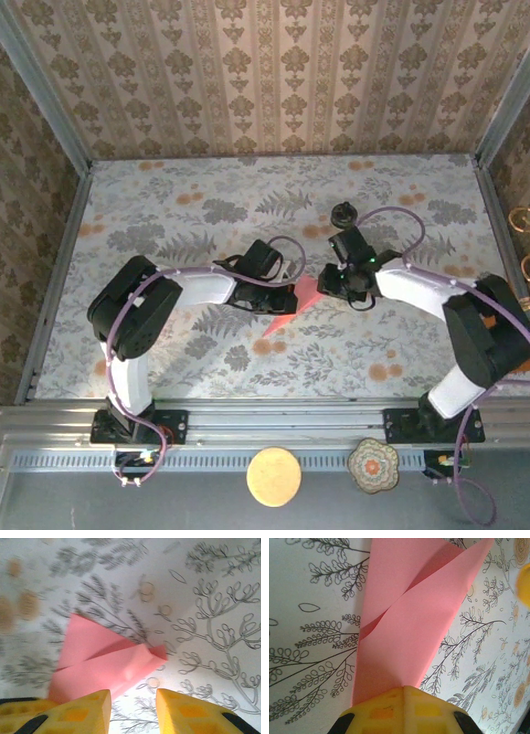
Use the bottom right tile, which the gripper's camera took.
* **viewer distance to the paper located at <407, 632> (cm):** 9
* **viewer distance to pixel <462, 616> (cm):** 12
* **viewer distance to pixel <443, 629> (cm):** 11
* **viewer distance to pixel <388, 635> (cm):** 8
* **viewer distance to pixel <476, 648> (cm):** 14
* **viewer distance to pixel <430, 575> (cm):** 9
